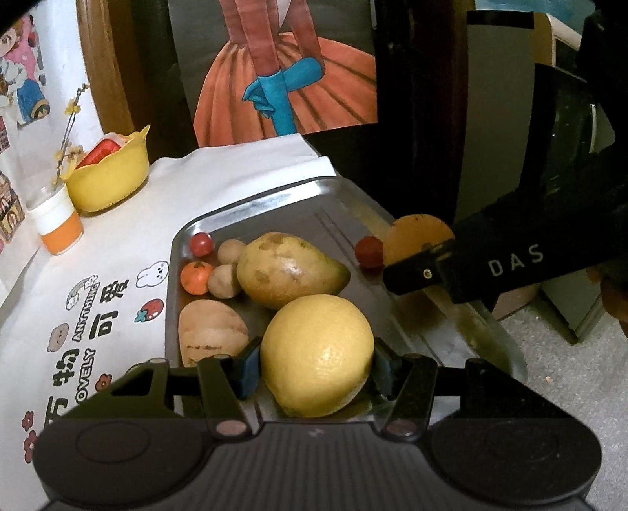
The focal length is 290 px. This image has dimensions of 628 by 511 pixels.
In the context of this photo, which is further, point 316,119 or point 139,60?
point 316,119

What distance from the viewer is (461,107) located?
2.080 ft

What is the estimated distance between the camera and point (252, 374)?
0.379ft

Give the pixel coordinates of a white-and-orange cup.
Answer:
(57, 222)

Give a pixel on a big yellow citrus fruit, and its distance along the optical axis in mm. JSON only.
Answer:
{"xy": [318, 353], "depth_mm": 115}

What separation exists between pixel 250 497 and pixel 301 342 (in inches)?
3.17

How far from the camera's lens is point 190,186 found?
42.7 centimetres

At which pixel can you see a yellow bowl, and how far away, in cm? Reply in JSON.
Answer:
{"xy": [112, 181], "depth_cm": 38.3}

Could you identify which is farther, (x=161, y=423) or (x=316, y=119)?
(x=316, y=119)

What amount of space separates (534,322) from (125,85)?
139.3cm

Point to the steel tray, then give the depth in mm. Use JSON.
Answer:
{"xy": [251, 208], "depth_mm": 315}

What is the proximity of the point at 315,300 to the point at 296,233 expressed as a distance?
6.07 inches

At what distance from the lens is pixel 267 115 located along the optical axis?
778mm

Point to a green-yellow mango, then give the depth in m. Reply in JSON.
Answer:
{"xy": [286, 269], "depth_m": 0.177}

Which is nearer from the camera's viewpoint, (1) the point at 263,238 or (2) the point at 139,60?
(1) the point at 263,238

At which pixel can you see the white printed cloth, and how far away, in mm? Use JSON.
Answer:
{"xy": [98, 283], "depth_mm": 265}

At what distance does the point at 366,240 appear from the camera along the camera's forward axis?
223 mm

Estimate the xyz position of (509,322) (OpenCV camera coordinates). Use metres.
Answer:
(0.675, 0.176, 0.844)

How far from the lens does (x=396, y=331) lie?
18.1 cm

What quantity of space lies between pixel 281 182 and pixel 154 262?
192 mm

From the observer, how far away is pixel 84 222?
0.407 meters

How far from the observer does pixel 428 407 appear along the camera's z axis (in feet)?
0.219

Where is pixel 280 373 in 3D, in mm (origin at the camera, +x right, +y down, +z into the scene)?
(-15, 42, 116)
